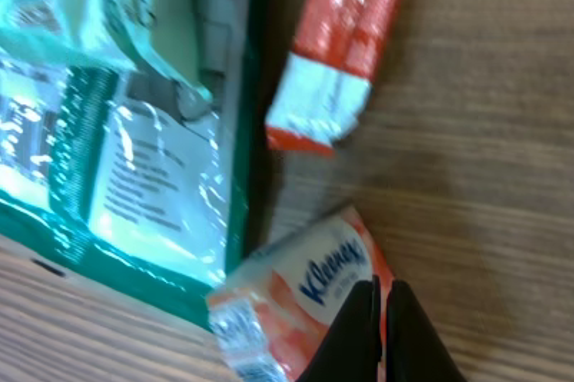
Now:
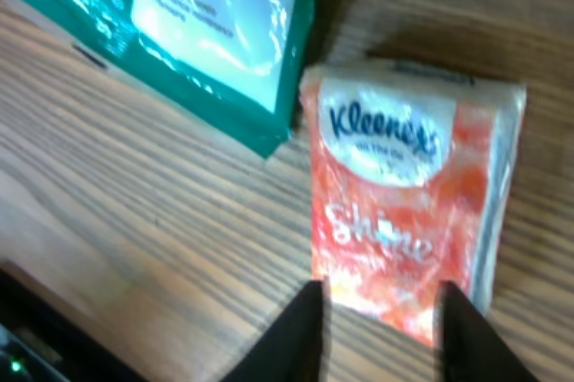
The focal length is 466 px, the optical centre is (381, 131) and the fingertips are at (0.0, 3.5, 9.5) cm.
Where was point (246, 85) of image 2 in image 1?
[196, 270]
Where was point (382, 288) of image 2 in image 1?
out of view
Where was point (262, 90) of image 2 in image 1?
[210, 274]
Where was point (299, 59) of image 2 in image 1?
[241, 241]
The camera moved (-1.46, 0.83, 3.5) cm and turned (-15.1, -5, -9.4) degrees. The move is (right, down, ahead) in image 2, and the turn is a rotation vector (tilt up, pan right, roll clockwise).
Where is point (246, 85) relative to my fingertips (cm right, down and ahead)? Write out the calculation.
In image 1: (196, 270)
Lens distortion: small
Corrected for the turn = (196, 270) rotated by (15.1, 5, 9.4) degrees = (238, 115)
Parallax in y = 115 - 85 = 30 px
Pixels from centre = 115 - 131 = -16 px
Depth = (focal length * move down - pixels from centre * move ahead) / parallax = (466 * 0.83 - (-16) * 3.5) / 30 = (386.78 - (-56)) / 30 = 442.78 / 30 = 14.8 cm
Right of the camera = (x - centre x) * depth / focal length = (246 - 381) * 14.8 / 466 = -4.3 cm
Down from the camera = (y - centre y) * depth / focal length = (85 - 131) * 14.8 / 466 = -1.5 cm
From the fingertips = (right, down, depth) - fingertips = (-4.3, -1.5, 14.8) - (0.0, 3.5, 9.5) = (-4.3, -5.0, 5.3) cm
If I closed now, would that point be between the fingertips? no
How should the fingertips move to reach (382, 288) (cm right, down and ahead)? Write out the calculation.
In image 1: out of view, so can't triangulate
Depth ~ 13.3 cm
Right of the camera = (x - centre x) * depth / focal length = (382 - 381) * 13.3 / 466 = 0.0 cm
Down from the camera = (y - centre y) * depth / focal length = (288 - 131) * 13.3 / 466 = 4.5 cm
From the fingertips = (right, down, depth) - fingertips = (0.0, 4.5, 13.3) - (0.0, 3.5, 9.5) = (0.0, 1.0, 3.8) cm
If I closed now, would that point be between the fingertips? no
